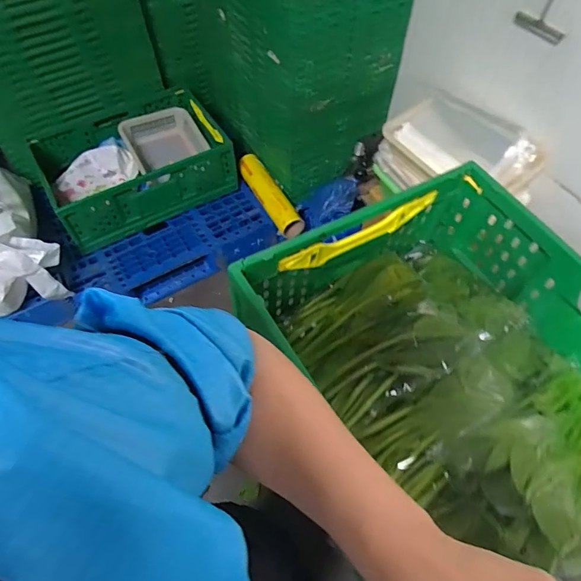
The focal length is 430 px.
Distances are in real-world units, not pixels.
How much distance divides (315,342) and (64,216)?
104.9 cm

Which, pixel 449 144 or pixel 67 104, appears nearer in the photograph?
pixel 449 144

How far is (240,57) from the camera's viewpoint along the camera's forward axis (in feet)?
4.566

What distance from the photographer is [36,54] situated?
1393mm

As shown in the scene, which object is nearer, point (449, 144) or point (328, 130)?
point (449, 144)

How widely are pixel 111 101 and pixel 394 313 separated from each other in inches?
55.36

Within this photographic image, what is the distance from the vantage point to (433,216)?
2.362ft

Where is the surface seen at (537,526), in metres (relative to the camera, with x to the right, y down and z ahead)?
(0.251, 0.240, 0.435)

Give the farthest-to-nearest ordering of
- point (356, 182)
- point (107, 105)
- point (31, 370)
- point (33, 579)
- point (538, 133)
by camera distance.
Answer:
point (107, 105)
point (356, 182)
point (538, 133)
point (31, 370)
point (33, 579)

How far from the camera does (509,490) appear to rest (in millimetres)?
451

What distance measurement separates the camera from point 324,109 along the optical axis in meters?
1.332

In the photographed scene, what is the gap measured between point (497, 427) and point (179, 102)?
5.447ft

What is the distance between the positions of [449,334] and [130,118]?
149.2 cm

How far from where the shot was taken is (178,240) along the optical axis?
1477 millimetres

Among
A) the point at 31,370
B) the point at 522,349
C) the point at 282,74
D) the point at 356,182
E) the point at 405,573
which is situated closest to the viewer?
the point at 31,370

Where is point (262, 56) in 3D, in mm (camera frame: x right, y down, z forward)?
(-84, -701, 1282)

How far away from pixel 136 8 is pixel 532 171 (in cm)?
130.8

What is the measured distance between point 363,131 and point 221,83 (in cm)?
62.3

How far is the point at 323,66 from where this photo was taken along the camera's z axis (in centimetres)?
120.4

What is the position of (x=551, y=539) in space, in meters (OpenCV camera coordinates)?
(0.262, 0.250, 0.429)

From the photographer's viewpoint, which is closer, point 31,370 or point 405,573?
point 31,370

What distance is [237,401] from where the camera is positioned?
9.74 inches

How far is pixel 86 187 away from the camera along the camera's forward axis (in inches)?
59.05
